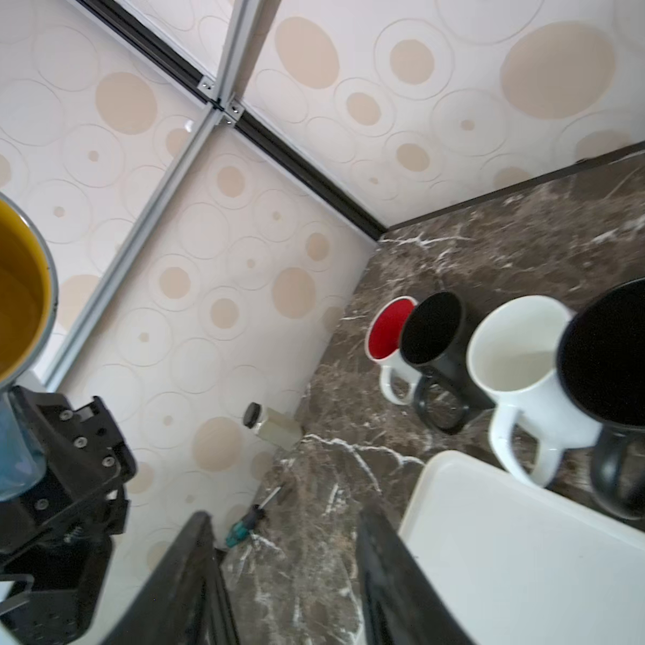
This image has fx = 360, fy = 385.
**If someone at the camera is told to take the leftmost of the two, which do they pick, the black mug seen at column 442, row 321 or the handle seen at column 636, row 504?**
The black mug.

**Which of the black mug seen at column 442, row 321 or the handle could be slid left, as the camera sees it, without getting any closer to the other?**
The black mug.

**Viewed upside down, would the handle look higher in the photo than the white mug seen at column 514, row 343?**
Yes.

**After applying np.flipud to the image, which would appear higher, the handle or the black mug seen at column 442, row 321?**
The handle.

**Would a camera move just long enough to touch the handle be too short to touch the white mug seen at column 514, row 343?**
Yes.

